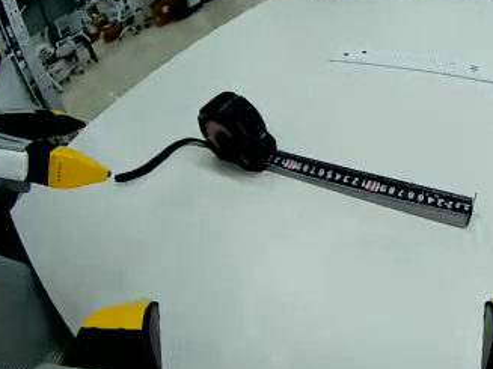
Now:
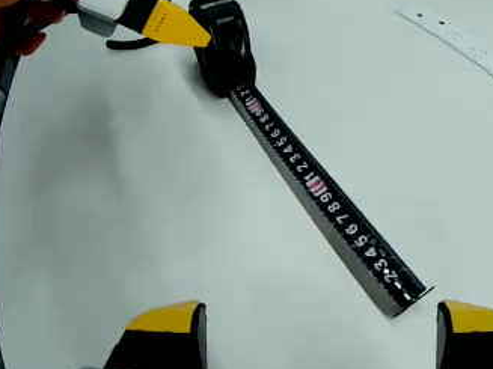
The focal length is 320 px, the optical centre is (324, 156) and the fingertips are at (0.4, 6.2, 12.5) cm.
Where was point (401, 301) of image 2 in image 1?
[465, 212]
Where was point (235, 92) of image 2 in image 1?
[270, 162]
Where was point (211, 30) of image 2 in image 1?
[237, 124]
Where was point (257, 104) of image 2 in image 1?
[293, 162]
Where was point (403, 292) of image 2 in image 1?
[463, 207]
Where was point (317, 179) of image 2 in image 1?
[370, 182]
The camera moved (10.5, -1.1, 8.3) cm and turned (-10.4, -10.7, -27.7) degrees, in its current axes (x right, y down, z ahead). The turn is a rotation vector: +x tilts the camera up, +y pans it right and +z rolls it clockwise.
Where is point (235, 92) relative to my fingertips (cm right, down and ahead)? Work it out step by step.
Match in image 1: (270, 162)
Lens distortion: small
With the camera's turn undone = (270, 162) rotated by (10.4, 10.7, 27.7) degrees = (345, 94)
Parallax in x = 345 - 235 = 110 px
Pixels from centre = 345 - 324 = 21 px
Depth = (focal length × move right - pixels from centre × move ahead) / parallax = (320 × 10.5 - 21 × 8.3) / 110 = (3360 - 174.3) / 110 = 3185.7 / 110 = 29.0 cm
Right of the camera ≈ -8.3 cm
Down from the camera ≈ -6.0 cm
Offset = (right, down, depth) - fingertips = (-8.3, -6.0, 29.0) - (0.4, 6.2, 12.5) = (-8.7, -12.2, 16.5) cm
Between the fingers? no
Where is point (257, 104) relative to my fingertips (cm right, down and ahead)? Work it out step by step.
Match in image 1: (293, 162)
Lens distortion: small
With the camera's turn undone = (293, 162) rotated by (10.4, 10.7, 27.7) degrees = (366, 105)
Parallax in x = 366 - 257 = 109 px
Pixels from centre = 366 - 324 = 42 px
Depth = (focal length × move right - pixels from centre × move ahead) / parallax = (320 × 10.5 - 42 × 8.3) / 109 = (3360 - 348.6) / 109 = 3011.4 / 109 = 27.6 cm
Right of the camera ≈ -5.9 cm
Down from the camera ≈ -4.6 cm
Offset = (right, down, depth) - fingertips = (-5.9, -4.6, 27.6) - (0.4, 6.2, 12.5) = (-6.3, -10.8, 15.1) cm
Between the fingers? no
